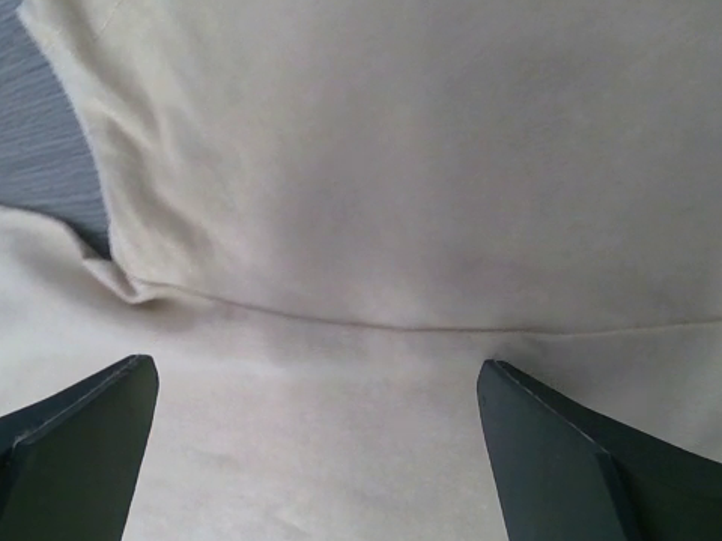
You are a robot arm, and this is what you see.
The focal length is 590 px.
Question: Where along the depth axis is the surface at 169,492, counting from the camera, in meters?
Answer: 0.246

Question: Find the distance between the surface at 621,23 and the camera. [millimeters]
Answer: 124

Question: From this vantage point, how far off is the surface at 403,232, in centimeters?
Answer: 15.9

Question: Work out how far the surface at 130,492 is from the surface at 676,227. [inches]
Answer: 5.1

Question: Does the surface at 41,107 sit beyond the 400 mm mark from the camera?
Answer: no

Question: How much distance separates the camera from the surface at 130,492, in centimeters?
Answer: 12.2

